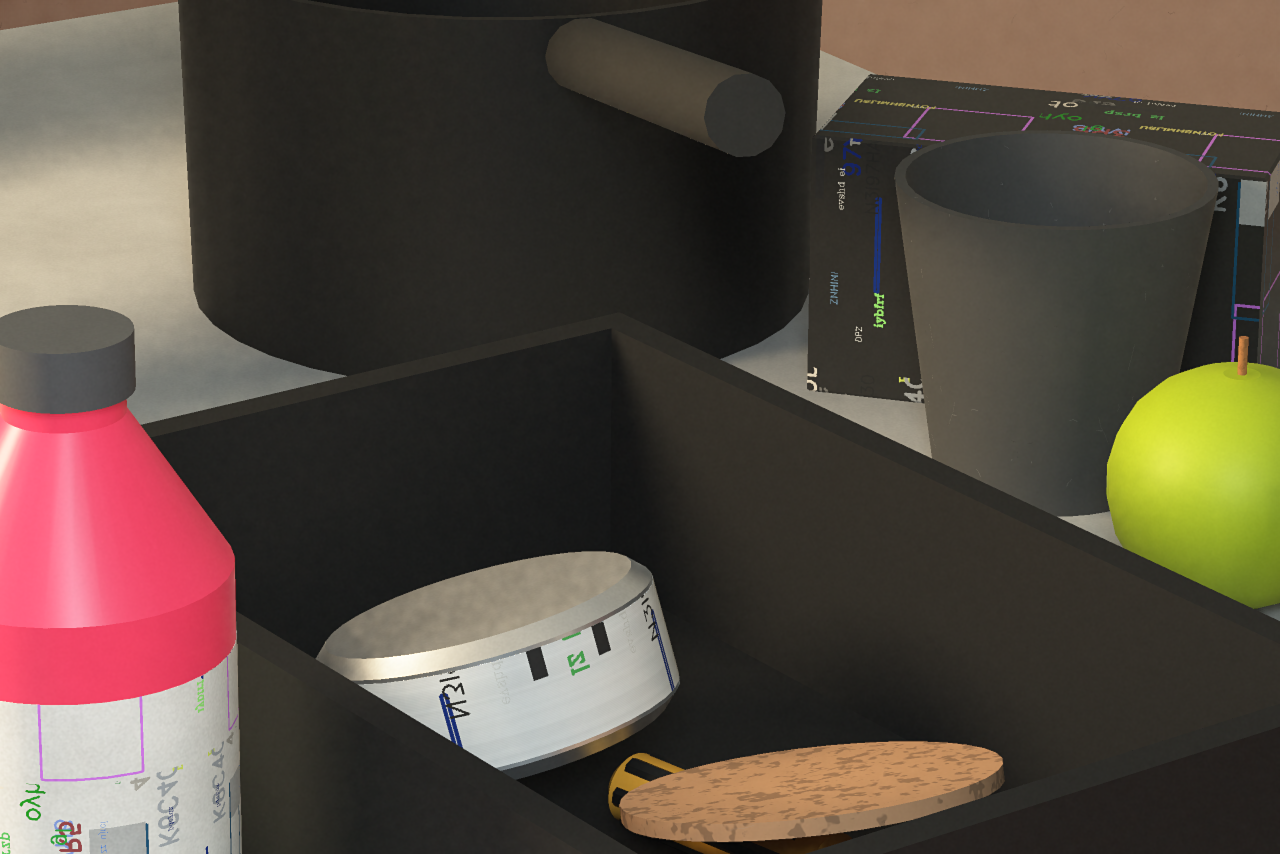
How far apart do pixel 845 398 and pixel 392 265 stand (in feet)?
0.459

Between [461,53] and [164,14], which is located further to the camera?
[164,14]

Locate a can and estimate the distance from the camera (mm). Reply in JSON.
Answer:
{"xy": [520, 658], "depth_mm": 1175}

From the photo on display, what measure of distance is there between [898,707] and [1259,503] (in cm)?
12.0

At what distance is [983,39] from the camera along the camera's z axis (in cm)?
386.3

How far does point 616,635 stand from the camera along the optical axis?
1.188m

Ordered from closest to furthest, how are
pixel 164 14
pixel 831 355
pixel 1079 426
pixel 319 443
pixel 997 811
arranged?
pixel 997 811, pixel 319 443, pixel 1079 426, pixel 831 355, pixel 164 14

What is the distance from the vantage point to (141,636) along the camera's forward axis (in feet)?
3.358

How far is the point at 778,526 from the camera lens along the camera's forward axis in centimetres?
127.8

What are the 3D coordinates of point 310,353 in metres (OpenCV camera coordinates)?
(-0.099, -0.022, 1.507)

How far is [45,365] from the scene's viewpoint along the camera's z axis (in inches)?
40.09

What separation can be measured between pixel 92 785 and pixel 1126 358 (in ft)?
1.437

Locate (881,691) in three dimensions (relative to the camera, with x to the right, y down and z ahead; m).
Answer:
(0.061, 0.066, 1.256)

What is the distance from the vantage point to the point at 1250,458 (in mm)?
1303

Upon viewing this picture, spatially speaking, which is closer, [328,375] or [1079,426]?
[1079,426]

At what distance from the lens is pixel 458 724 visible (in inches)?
46.36

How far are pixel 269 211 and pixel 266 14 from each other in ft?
0.203

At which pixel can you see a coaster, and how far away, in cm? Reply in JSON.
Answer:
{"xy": [811, 791], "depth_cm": 113.5}

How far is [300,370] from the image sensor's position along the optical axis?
150.7 centimetres
